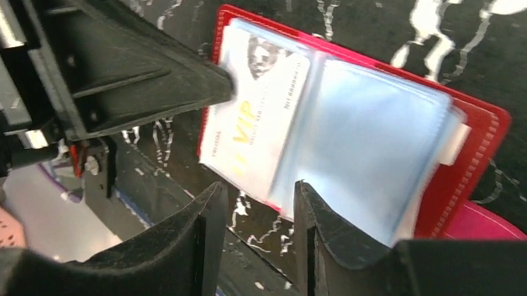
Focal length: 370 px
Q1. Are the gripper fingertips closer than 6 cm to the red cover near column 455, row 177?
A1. No

